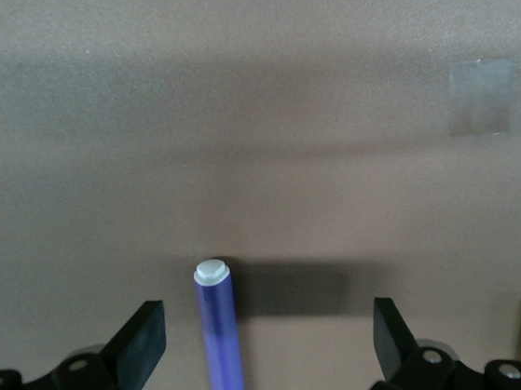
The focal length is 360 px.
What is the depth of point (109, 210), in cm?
15.5
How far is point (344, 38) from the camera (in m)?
0.14
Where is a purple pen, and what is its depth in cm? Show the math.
Pixel: (212, 274)
Edges: (203, 328), (236, 323)
Size in the image = sqrt((236 - 203)^2 + (328 - 323)^2) = 33 px
Actual size: about 1.5 cm
Distance from the camera = focal length * actual size / size in the image = 360 * 1.5 / 33 = 16.4 cm
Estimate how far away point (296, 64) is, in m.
0.14
